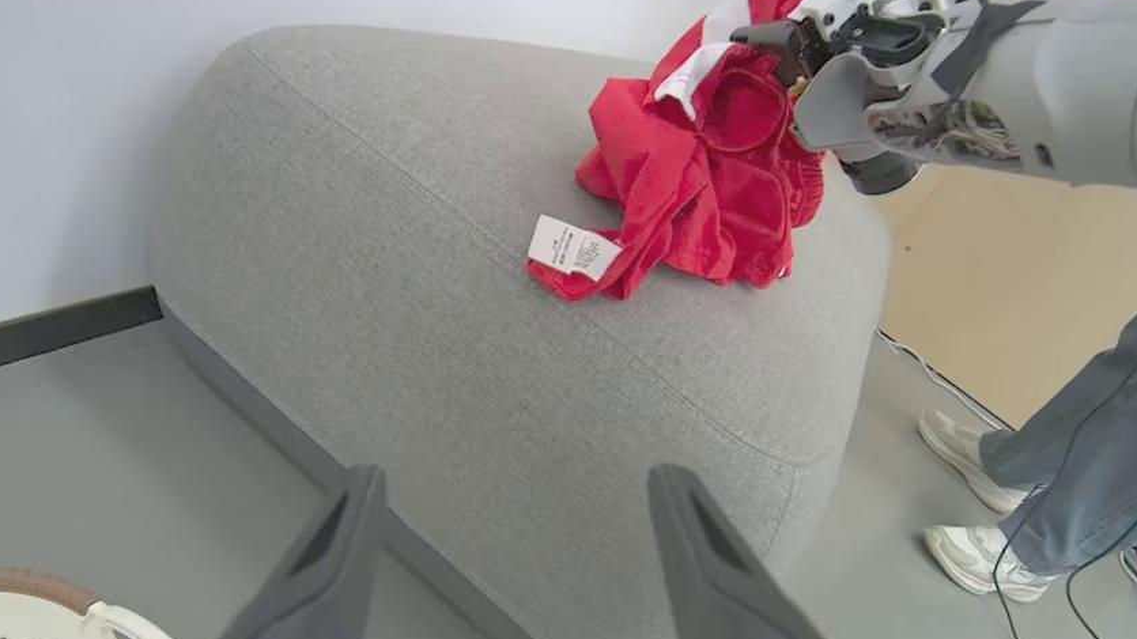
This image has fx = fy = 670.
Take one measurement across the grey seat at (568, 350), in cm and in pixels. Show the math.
Real size ≈ 52.9 cm
Endpoints: (176, 117), (827, 505)
Size in pixels = √((827 − 176)² + (505 − 117)²) = 758 px
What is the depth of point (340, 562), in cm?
8.8
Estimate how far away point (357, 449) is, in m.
0.49
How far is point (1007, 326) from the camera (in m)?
1.57
